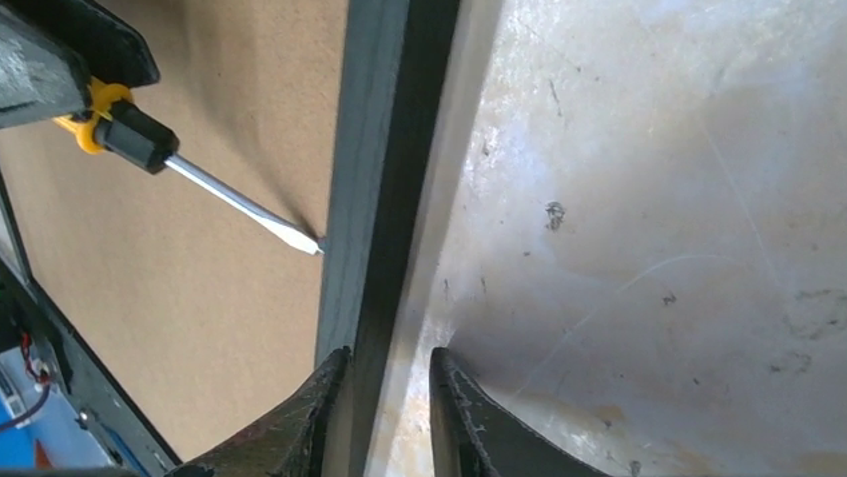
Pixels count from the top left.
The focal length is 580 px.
(1) Give the straight-line distance between the thin metal shaft and the tool tip. Measure in m.
Solution: 0.05
(2) For the next grasp on the screwdriver, shift left or shift right?
Solution: left
(3) Quick one: lateral offset from the jaws to the yellow handle (m)? Count right as positive.
Solution: -0.07
(4) What is the projected distance from the fingertips to the screwdriver along the approach direction (m)?
Solution: 0.04
(5) Estimate the camera's range to the yellow handle. Measure in m.
Solution: 0.14
